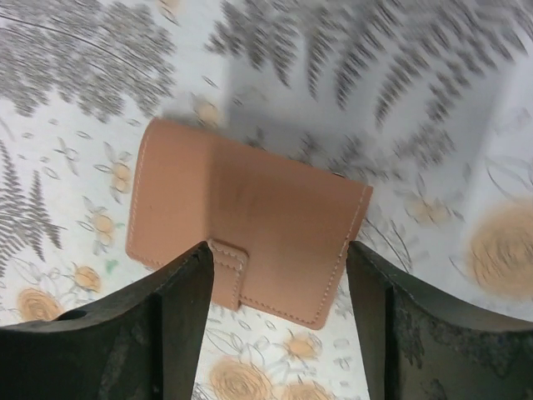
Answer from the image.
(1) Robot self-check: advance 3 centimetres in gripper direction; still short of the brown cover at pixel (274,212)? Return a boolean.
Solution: false
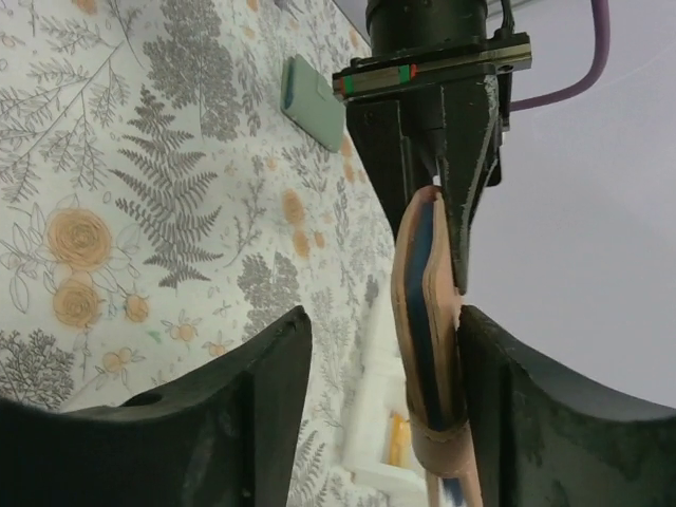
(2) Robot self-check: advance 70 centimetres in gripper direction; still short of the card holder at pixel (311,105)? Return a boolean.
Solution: false
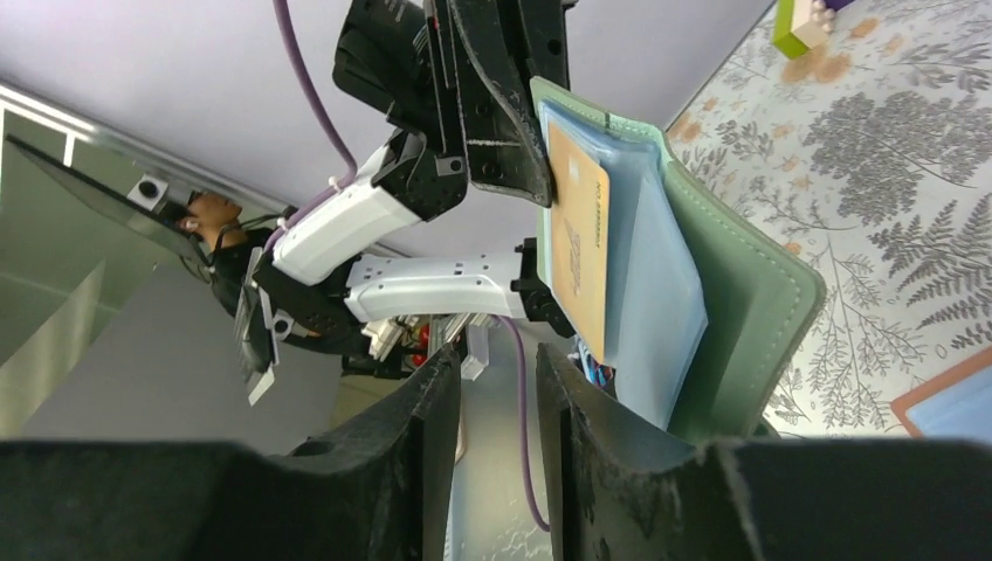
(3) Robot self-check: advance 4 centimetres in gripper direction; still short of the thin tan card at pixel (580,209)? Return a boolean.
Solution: true
